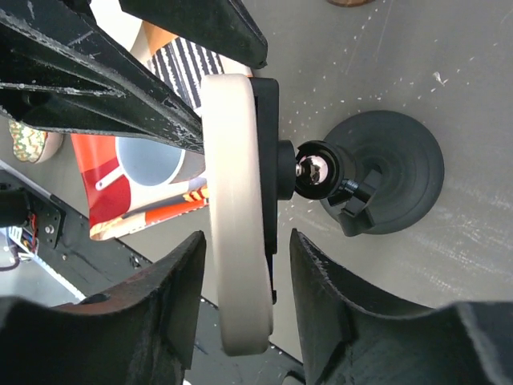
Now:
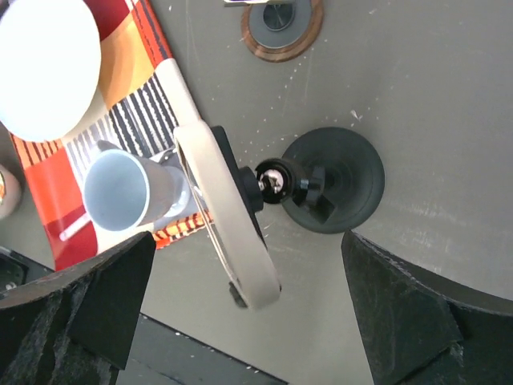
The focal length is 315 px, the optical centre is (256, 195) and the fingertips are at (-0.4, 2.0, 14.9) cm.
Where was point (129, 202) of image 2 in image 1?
[163, 158]
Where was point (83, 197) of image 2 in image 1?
[117, 150]
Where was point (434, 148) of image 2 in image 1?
out of view
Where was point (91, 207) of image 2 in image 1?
[125, 160]
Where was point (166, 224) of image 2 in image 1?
[201, 185]
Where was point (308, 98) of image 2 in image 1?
[380, 53]
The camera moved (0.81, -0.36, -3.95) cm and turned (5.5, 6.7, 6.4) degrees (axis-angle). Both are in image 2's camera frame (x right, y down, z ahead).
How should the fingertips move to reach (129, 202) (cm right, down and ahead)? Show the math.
In image 1: (163, 158)
Lens distortion: small
Corrected for the turn = (163, 158) rotated by (-5.5, -6.7, -6.4) degrees = (120, 201)
Parallax in x = 120 - 129 = -9 px, too small to triangulate
Depth ≈ 36.4 cm
Right of the camera = (x - centre x) × depth / focal length = (129 - 256) × 36.4 / 315 = -14.7 cm
Down from the camera = (y - centre y) × depth / focal length = (202 - 195) × 36.4 / 315 = 0.8 cm
From the fingertips = (right, down, depth) - fingertips = (-14.7, 0.8, 36.4) - (-0.4, 2.0, 14.9) = (-14.3, -1.2, 21.5) cm
Would closing now pinch that exact spot? no
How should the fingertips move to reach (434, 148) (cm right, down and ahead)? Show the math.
In image 1: out of view, so can't triangulate
Depth ≈ 30.6 cm
Right of the camera ≈ 17.5 cm
Down from the camera ≈ -4.6 cm
From the fingertips = (right, down, depth) - fingertips = (17.5, -4.6, 30.6) - (-0.4, 2.0, 14.9) = (17.9, -6.6, 15.7) cm
Would closing now pinch that exact spot? no
